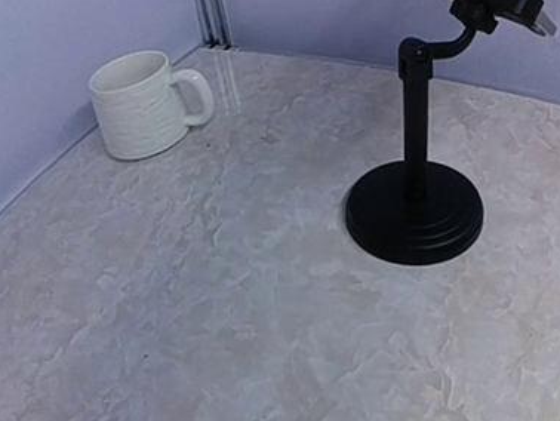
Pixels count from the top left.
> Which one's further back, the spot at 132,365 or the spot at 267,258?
the spot at 267,258
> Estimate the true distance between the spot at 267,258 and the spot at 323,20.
approx. 16.9 in
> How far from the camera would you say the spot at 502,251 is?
approx. 14.8 in
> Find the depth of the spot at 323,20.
approx. 27.7 in
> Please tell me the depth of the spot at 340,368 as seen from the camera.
approx. 12.9 in
